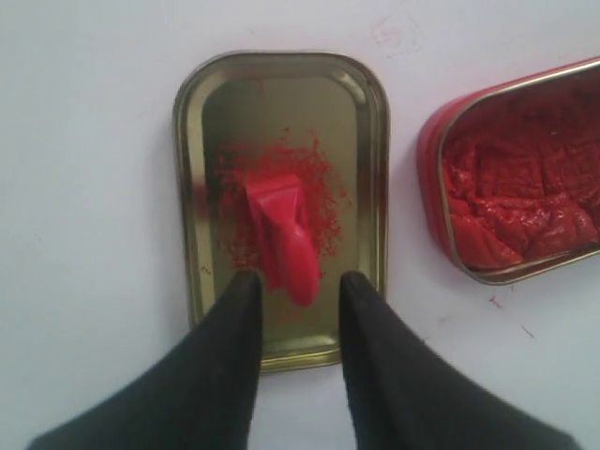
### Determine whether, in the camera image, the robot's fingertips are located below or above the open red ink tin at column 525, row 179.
In the camera image, the robot's fingertips are below the open red ink tin at column 525, row 179.

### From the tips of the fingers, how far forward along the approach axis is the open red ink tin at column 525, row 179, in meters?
0.104 meters ahead.

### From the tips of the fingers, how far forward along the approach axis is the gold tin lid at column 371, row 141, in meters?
0.098 meters ahead.

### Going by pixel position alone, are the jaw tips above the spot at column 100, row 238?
No.

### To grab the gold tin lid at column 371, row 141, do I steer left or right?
I'd say right.

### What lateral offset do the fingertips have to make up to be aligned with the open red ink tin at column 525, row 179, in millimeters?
107 millimeters to the right, approximately.

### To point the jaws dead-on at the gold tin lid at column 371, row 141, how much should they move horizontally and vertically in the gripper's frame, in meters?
Go 0.034 meters to the right and 0.026 meters up.

